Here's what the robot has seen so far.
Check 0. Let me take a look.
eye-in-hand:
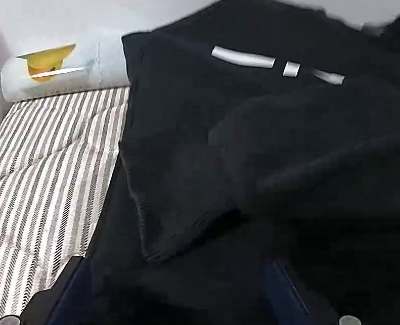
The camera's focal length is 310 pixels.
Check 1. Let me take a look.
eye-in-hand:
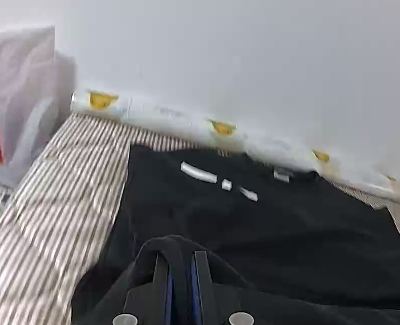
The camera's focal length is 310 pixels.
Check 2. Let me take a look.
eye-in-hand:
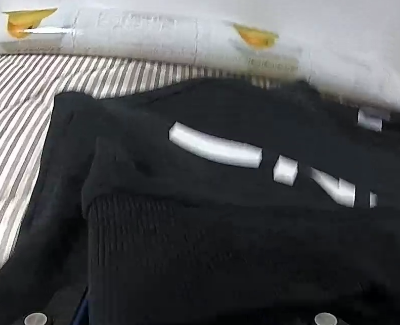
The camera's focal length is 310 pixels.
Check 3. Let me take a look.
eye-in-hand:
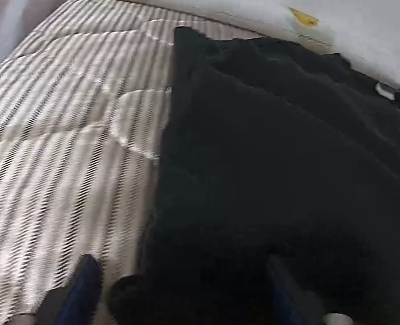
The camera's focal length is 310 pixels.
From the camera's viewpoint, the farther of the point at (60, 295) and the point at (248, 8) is the point at (248, 8).
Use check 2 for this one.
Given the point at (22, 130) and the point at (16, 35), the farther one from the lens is the point at (16, 35).
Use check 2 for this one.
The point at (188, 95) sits 222 mm from the camera.
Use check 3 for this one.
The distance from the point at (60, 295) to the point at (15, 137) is 114 mm.
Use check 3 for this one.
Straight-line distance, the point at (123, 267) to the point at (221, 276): 41 mm.
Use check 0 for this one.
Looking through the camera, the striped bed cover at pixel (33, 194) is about 208 mm away.
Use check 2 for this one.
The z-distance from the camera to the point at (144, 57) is 301 mm.
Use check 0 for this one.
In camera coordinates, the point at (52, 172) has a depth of 224 mm.
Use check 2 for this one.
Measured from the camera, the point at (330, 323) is 78 mm away.
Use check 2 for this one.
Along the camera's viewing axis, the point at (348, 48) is 344 mm out.
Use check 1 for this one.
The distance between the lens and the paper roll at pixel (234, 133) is 624 mm.
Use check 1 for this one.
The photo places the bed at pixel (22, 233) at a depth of 304 mm.
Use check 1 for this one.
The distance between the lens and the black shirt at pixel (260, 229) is 392 mm.
